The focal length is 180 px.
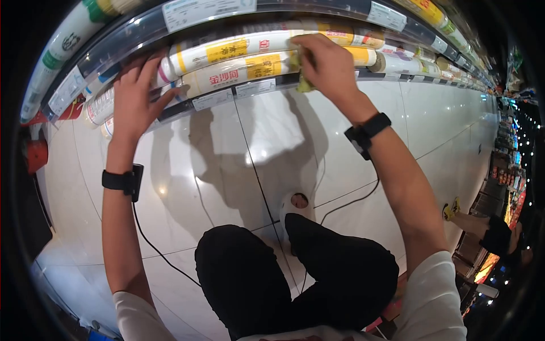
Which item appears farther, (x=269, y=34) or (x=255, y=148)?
(x=255, y=148)

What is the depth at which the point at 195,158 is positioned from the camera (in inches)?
20.69

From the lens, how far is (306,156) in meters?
0.622

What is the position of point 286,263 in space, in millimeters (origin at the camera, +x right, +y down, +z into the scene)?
(27, 408, 711)

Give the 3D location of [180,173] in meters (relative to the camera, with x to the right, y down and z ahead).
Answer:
(-0.338, 0.001, 0.521)

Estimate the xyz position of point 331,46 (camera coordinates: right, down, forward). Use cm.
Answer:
(7.4, -18.4, 19.8)

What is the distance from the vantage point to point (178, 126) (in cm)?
48.6

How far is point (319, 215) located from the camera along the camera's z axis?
0.701 meters

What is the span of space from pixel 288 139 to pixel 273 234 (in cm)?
37.0

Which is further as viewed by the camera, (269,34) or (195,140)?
(195,140)

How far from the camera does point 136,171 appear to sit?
225mm

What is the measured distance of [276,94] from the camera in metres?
0.548

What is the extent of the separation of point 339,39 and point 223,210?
619mm

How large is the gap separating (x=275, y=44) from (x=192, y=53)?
147 mm

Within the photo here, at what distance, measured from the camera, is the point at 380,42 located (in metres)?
0.289

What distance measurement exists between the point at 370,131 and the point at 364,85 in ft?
1.987

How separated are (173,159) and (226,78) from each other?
1.177ft

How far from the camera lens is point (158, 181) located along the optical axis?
19.90 inches

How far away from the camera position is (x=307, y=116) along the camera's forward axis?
0.588 metres

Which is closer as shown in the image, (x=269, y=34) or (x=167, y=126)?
(x=269, y=34)

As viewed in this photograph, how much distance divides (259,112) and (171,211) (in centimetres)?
47.3
